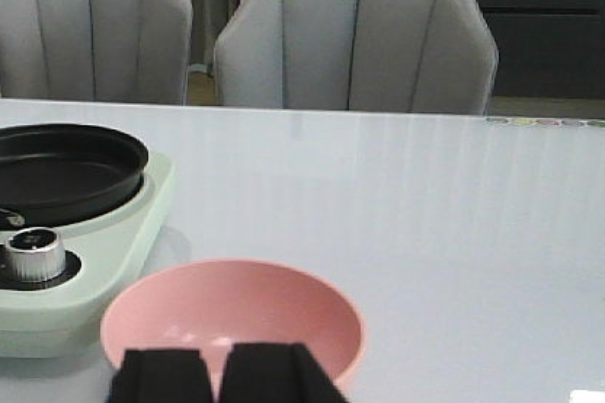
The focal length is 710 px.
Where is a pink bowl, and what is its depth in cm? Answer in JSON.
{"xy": [208, 306], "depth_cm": 41.4}
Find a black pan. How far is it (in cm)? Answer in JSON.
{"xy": [47, 175], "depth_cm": 55.6}
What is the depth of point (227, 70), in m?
1.27
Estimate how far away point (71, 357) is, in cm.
43.5
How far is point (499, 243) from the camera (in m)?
0.57
